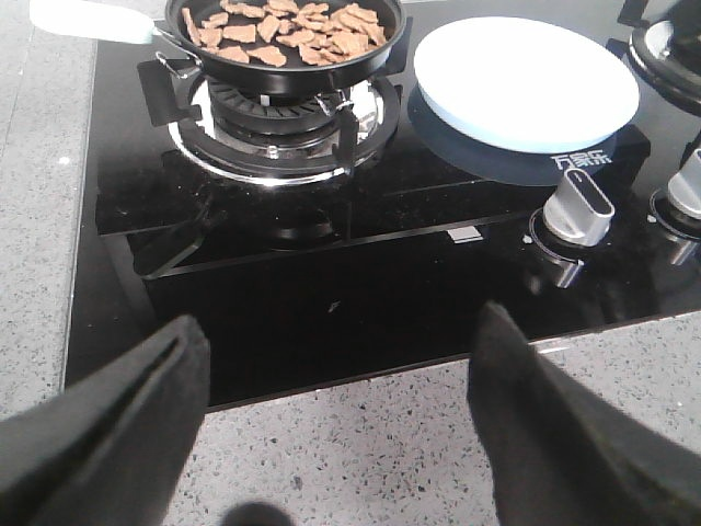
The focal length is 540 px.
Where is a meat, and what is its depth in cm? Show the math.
Pixel: (271, 55)
Endpoints: (252, 50), (286, 59)
Size in pixels = √((286 − 252)² + (59 − 50)²) = 35 px
True size ≈ 2.5 cm
Distance = focal length × true size ÷ size in pixels = 540 × 2.5 ÷ 35 = 38.6 cm
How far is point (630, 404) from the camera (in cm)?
28.7
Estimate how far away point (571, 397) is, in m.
0.081
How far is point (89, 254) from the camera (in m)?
0.336
